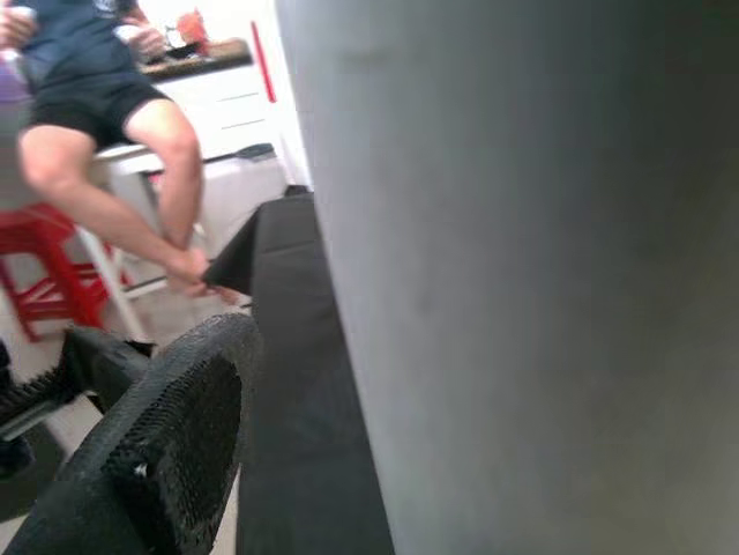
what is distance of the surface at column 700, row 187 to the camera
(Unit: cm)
8 cm
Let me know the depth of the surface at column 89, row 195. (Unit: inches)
38 in
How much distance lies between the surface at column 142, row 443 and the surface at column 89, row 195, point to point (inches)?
43 in
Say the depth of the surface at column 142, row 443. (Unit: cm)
6 cm
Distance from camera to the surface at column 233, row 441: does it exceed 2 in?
yes
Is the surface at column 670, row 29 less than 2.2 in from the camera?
no
